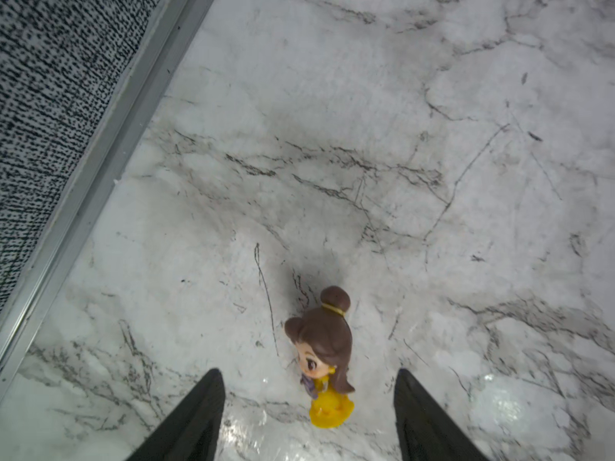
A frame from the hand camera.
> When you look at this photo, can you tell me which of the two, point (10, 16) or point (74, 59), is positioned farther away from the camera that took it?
Point (74, 59), it's more distant.
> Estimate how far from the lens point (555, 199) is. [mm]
151 mm from the camera.
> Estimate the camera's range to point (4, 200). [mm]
That's 169 mm.
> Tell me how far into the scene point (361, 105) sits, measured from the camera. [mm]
It's 153 mm away.
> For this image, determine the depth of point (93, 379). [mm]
I'd estimate 147 mm.
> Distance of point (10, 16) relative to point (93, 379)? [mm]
About 186 mm, straight-line.
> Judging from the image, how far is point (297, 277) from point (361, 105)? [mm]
Somewhere around 101 mm.
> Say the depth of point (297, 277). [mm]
Depth: 150 mm.
